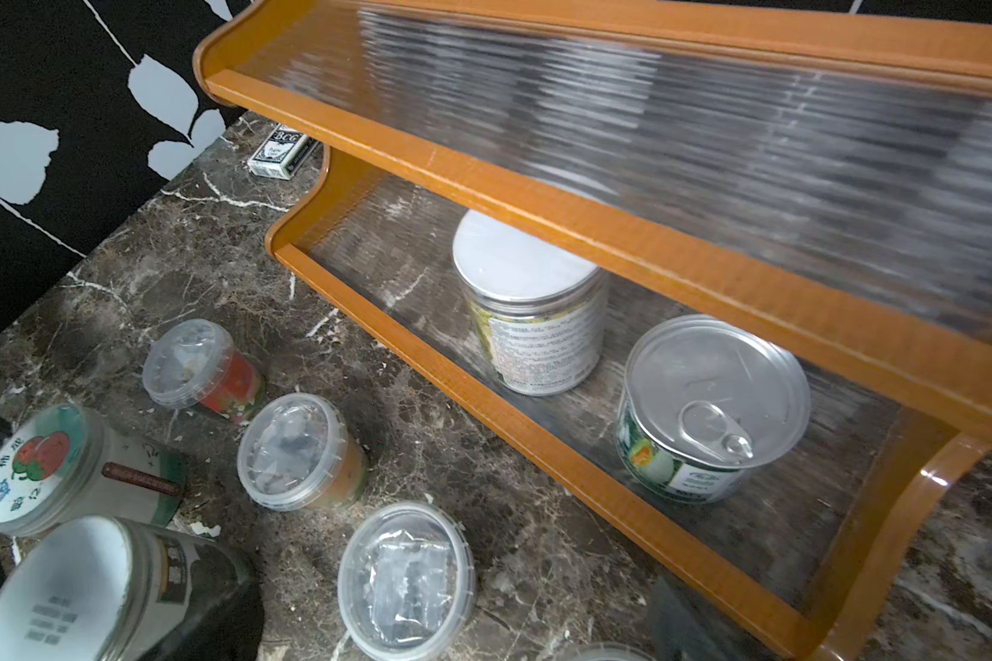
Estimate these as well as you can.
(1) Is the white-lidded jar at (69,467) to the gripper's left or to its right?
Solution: Pretty sure it's left.
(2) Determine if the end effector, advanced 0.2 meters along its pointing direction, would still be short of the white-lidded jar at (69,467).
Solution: nope
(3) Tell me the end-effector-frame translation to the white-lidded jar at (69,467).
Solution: Shift 0.248 meters left, 0.082 meters down and 0.142 meters forward.
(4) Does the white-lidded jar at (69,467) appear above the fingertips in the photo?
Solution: Yep.
